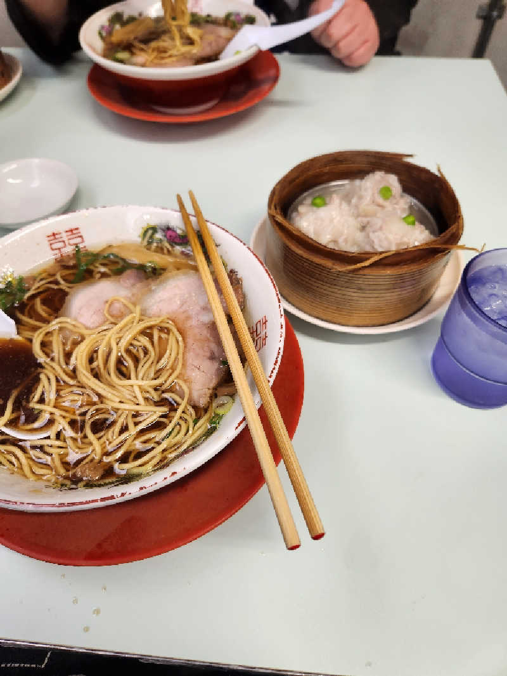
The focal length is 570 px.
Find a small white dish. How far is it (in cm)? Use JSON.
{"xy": [400, 326], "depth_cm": 41.0}
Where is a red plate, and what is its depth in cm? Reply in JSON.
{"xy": [229, 104], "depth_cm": 60.4}
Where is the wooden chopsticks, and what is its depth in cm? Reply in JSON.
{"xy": [261, 385], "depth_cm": 31.5}
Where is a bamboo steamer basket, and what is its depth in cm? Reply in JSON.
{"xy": [359, 271], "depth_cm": 37.8}
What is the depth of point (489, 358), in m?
0.360
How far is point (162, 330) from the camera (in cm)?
40.0
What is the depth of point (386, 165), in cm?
46.2
